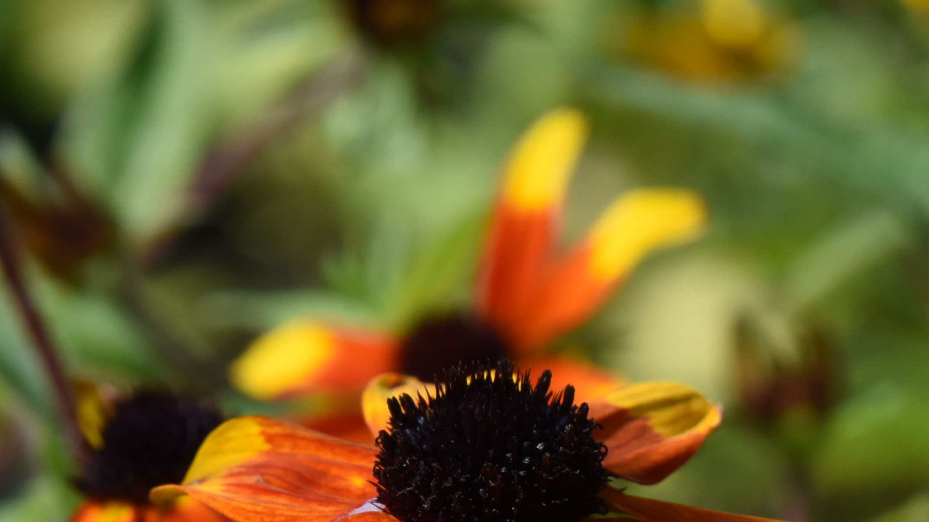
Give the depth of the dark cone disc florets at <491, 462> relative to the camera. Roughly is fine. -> around 200 millimeters
